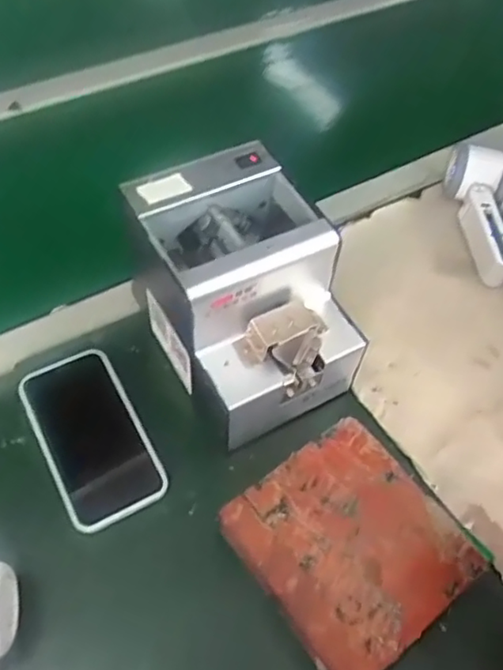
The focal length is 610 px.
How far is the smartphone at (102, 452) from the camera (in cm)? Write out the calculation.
Opposite edges: (51, 364), (127, 517)
Physical size across the line of sight ≈ 13.6 cm
Apparent size = √((127 - 51)² + (517 - 364)²) = 171 px
Depth = focal length × physical size / apparent size = 610 × 13.6 / 171 = 48.5 cm
